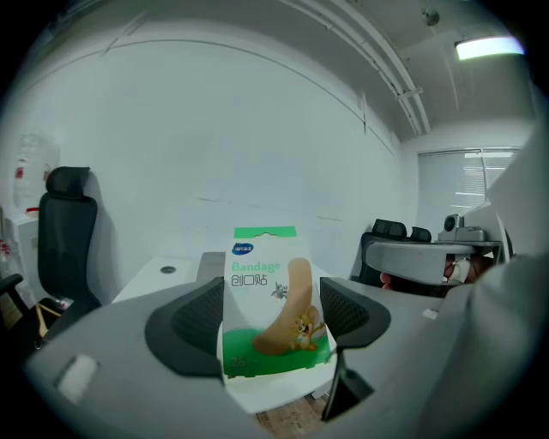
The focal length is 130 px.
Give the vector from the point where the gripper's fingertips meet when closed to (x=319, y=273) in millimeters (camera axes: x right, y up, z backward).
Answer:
(246, -263, -556)

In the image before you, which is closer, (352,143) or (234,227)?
(234,227)

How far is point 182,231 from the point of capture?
0.553 m

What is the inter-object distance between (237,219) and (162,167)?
1.487 feet

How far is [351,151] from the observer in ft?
3.195

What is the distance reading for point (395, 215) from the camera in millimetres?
1545

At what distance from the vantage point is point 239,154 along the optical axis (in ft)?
2.046

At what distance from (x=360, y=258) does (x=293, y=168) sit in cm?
109.9

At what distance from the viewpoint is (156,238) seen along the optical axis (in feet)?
1.642

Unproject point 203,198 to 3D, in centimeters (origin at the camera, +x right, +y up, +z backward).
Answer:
(-34.1, 9.2, -58.0)

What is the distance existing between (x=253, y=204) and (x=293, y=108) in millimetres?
707

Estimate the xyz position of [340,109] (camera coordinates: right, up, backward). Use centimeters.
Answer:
(60.9, 98.6, -89.5)

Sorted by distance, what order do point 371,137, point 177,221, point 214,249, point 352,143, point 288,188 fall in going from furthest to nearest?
point 371,137 → point 352,143 → point 288,188 → point 214,249 → point 177,221

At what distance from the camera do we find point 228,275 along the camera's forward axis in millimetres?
89

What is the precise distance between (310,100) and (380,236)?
1.363 metres

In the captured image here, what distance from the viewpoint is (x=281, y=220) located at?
0.762 m

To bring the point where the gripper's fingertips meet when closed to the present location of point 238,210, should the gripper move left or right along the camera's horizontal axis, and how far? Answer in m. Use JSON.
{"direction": "left", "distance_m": 0.190}

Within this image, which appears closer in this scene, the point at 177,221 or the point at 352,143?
the point at 177,221

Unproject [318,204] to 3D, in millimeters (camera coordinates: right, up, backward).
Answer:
(309, 90, -865)

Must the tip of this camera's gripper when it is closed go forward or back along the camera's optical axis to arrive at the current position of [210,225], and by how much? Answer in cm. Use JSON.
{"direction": "forward", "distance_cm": 49.6}

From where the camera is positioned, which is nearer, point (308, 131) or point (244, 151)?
point (244, 151)

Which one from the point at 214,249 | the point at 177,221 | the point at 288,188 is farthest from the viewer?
the point at 288,188

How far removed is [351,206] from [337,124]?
2.328ft

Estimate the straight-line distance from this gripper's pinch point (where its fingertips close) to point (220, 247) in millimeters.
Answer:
607

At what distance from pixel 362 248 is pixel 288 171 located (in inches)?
41.51

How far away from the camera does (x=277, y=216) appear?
2.454 ft

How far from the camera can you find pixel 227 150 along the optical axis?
0.597 meters
